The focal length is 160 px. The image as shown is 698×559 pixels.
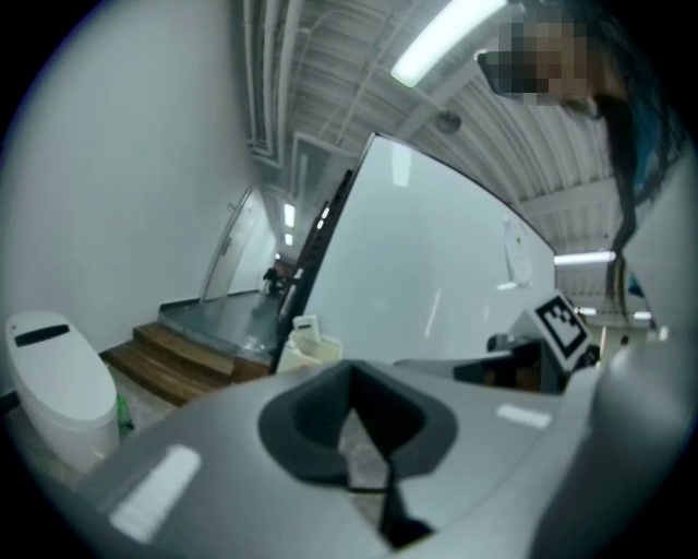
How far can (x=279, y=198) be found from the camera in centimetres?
295.8

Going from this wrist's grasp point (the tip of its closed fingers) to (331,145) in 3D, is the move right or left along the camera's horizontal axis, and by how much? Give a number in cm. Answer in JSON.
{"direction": "left", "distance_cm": 21.7}

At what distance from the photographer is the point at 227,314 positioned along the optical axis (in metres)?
2.046

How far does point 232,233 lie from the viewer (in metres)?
2.313

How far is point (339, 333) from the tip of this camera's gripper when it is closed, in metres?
0.323

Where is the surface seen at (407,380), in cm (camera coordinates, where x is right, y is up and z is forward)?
(2.8, -4.9, 7.1)

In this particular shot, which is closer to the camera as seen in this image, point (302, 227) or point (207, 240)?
point (207, 240)

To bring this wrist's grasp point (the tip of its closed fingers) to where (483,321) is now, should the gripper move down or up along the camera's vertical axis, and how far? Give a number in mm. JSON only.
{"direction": "down", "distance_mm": 88}

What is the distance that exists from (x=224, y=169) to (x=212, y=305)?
1.940 m

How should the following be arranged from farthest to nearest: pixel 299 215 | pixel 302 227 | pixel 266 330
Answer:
pixel 302 227
pixel 299 215
pixel 266 330

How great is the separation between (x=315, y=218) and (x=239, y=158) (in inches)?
74.13

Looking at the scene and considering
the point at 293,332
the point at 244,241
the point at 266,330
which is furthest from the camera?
the point at 244,241

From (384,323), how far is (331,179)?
2.411m

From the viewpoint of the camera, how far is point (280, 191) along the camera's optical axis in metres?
2.745

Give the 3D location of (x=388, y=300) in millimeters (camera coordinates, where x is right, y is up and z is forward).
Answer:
(106, -56, 440)

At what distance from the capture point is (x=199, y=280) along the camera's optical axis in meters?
1.776

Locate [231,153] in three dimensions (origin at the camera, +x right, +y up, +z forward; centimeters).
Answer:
(-135.8, 145.8, 136.2)

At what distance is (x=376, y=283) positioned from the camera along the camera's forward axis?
0.443 m

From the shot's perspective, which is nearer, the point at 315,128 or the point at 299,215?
the point at 315,128

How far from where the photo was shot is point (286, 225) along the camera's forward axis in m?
4.005

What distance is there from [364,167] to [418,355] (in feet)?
2.017

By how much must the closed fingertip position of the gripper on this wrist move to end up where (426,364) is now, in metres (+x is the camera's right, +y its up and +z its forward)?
(0.059, -0.020, 0.018)

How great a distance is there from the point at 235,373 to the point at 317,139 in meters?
2.508

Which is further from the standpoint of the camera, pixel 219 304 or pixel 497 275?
pixel 219 304

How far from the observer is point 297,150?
5.489 ft

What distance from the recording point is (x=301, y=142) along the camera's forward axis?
5.074ft

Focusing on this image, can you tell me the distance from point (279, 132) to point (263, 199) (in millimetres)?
1937
